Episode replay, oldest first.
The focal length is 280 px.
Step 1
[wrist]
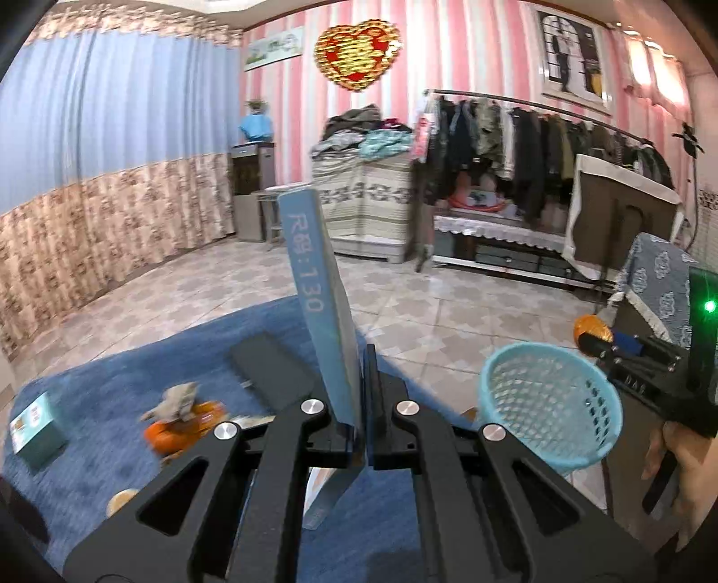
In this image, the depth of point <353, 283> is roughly 1.8m.
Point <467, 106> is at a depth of 1.5m.
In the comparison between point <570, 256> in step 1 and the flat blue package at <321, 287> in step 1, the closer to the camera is the flat blue package at <321, 287> in step 1.
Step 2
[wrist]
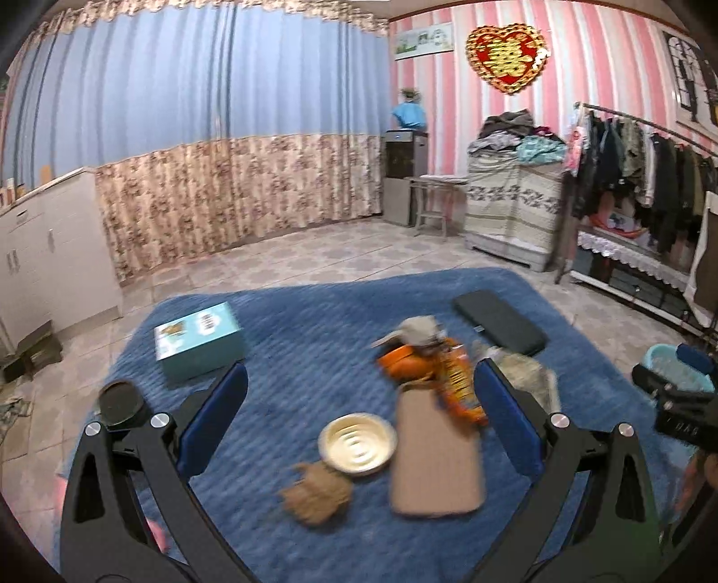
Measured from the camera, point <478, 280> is 0.5m away.
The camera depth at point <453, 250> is 2.2m.
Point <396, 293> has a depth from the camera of 0.4m.
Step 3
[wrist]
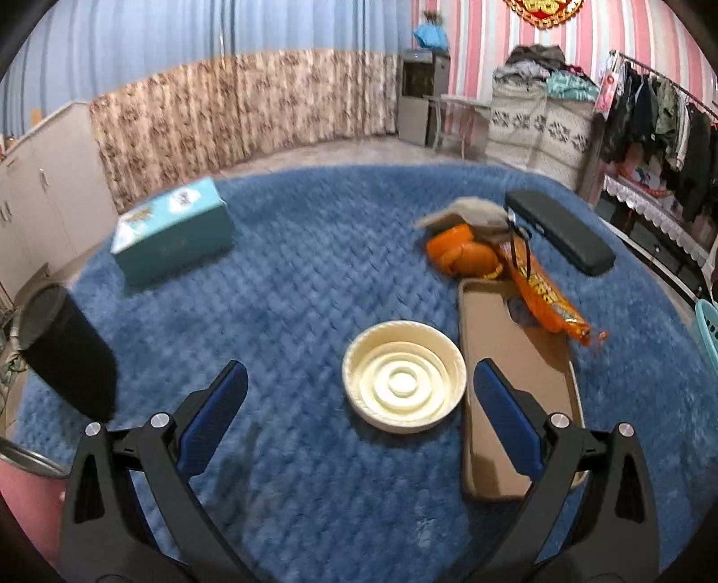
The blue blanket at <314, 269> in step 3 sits 0.2m from the camera.
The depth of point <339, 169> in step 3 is 0.3m.
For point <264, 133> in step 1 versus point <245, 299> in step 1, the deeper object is point <264, 133> in step 1.
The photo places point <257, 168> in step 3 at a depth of 1.9m.
